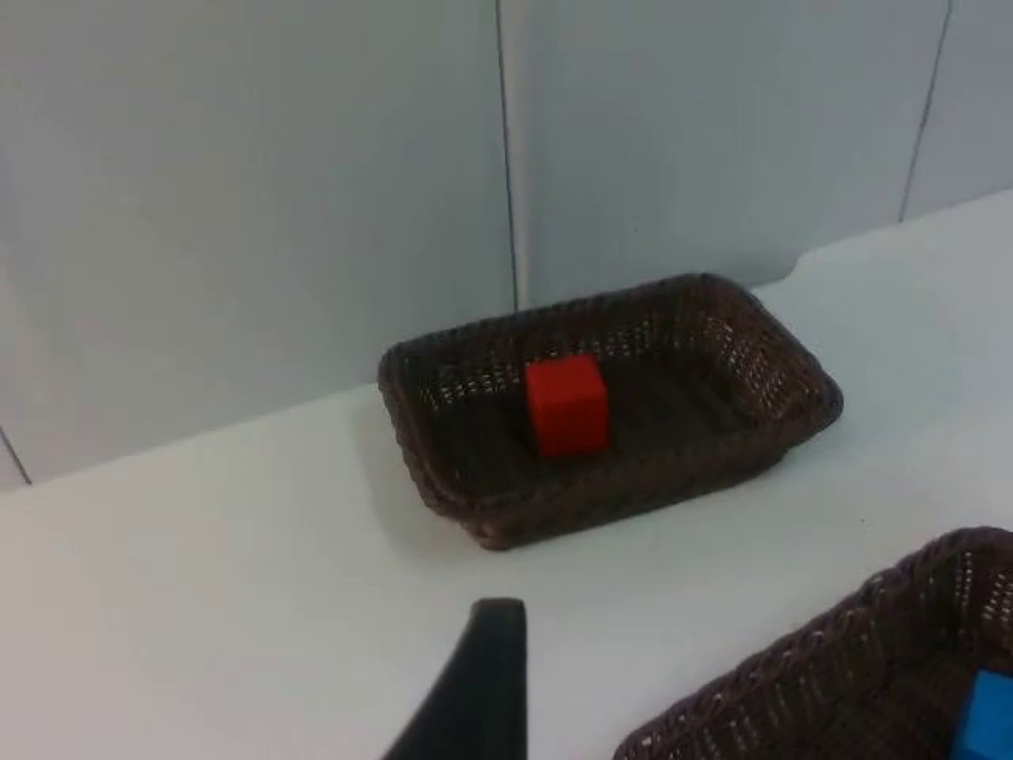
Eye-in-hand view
The real-world width of the red cube at [567, 402] is close to 5 centimetres.
The red cube at [567, 402] sits 67 centimetres from the camera.
